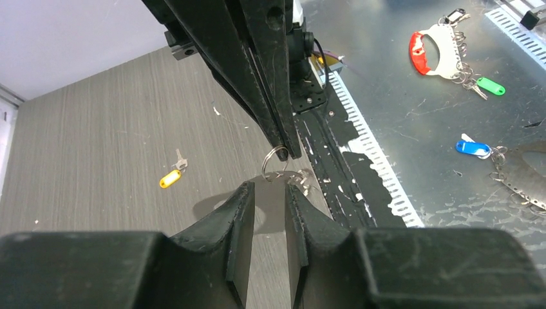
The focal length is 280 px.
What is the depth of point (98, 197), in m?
0.59
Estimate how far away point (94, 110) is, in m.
0.72
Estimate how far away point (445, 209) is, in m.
0.44
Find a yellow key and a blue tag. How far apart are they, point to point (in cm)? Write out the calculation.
Yellow key: at (173, 176), depth ≈ 57.2 cm
Blue tag: at (478, 149), depth ≈ 46.4 cm
Offset across the image ≈ 55.4 cm
Depth offset = 57.2 − 46.4 = 10.8 cm
Straight-line distance = √(offset across the image² + depth offset²) = √(55.4² + 10.8²) = 56.4 cm
